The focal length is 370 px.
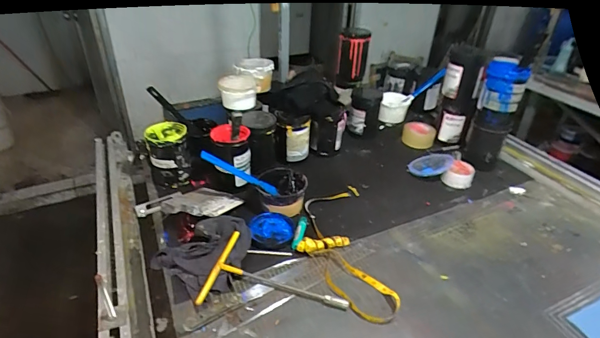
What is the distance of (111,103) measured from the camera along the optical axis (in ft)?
6.231

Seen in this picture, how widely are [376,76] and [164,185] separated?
1.821 meters

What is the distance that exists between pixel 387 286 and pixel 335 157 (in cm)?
52.5

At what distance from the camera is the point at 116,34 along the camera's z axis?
150.5 centimetres

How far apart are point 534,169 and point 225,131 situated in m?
0.929

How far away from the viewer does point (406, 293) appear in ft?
2.473

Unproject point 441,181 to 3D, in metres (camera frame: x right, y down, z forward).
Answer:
(0.404, 0.035, 1.060)

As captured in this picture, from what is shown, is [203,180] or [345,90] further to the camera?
[345,90]

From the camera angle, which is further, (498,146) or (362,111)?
(362,111)

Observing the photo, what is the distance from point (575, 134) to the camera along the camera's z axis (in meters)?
1.889

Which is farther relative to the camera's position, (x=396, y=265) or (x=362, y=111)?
(x=362, y=111)

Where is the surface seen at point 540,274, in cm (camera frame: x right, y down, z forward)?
(52.6, 23.1, 81.1)

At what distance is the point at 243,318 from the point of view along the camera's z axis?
2.308ft

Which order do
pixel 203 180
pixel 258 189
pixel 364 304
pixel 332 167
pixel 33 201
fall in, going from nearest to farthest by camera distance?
pixel 364 304 < pixel 258 189 < pixel 203 180 < pixel 332 167 < pixel 33 201

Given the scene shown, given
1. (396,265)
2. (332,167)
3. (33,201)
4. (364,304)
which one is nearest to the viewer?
(364,304)

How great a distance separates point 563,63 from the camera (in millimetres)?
1726

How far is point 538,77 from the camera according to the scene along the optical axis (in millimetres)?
1702

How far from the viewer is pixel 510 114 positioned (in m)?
1.017

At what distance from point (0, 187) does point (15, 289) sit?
0.501 metres

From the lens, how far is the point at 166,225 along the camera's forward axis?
900mm

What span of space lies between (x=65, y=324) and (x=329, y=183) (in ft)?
4.138

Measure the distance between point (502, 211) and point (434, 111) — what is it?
1.852 ft

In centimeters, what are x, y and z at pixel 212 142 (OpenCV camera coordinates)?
(-22.8, -6.9, 96.5)
